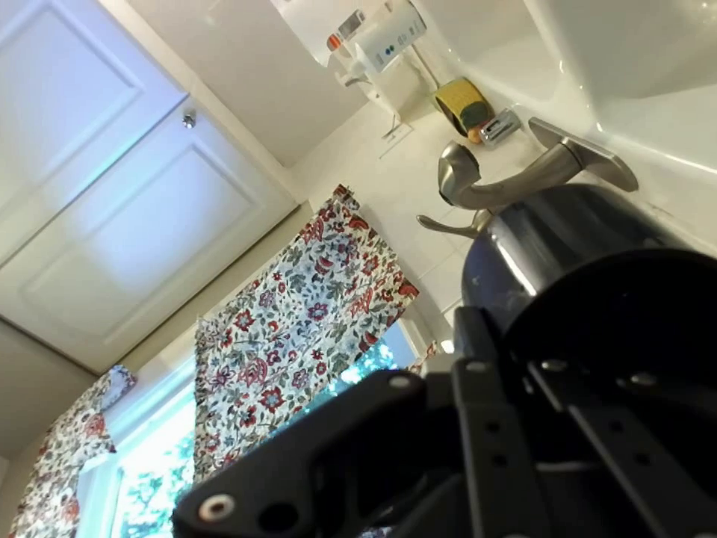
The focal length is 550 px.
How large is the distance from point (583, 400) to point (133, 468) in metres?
1.39

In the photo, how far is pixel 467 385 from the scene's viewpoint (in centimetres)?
11.6

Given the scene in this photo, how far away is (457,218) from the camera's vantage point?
0.94 meters

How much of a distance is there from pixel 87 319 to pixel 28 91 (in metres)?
0.54

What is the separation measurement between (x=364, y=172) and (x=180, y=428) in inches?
28.37

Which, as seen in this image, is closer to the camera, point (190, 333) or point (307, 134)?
point (190, 333)

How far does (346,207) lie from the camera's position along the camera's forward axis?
101.8cm

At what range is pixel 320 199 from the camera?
4.499 ft

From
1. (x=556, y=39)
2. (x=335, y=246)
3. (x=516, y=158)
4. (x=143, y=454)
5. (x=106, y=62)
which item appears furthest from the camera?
(x=143, y=454)

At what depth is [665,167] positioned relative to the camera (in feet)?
1.91

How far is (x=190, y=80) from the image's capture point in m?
1.29

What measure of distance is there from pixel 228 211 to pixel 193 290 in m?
0.23

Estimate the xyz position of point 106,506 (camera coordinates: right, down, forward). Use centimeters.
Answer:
(-54.1, 51.1, 121.1)

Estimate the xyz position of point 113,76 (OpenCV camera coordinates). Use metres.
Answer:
(-0.497, -0.391, 1.148)

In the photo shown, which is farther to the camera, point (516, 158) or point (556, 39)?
point (516, 158)

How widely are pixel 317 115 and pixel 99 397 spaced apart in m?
0.93

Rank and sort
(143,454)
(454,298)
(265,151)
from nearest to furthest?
(454,298) < (143,454) < (265,151)

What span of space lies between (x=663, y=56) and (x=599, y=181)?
18.6cm

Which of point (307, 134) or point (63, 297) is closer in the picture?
point (63, 297)

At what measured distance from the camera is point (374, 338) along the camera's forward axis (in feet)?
2.69

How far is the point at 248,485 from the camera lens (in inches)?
3.53

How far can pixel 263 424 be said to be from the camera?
2.866 feet

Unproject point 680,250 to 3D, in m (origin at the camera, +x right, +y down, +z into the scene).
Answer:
(0.082, -0.005, 0.135)
